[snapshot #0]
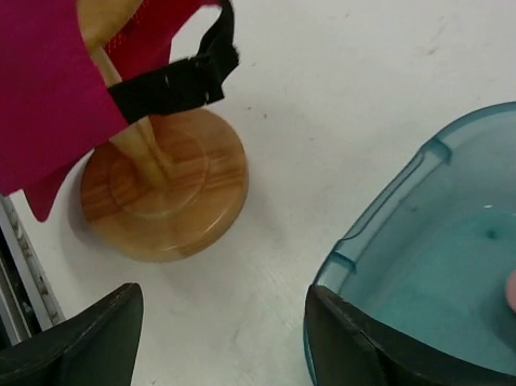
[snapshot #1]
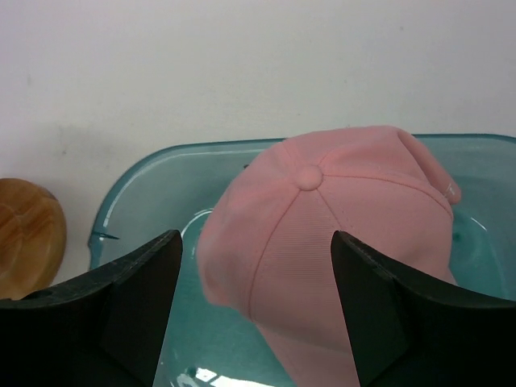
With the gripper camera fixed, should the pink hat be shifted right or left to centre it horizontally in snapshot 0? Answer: right
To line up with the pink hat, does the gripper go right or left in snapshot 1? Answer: right
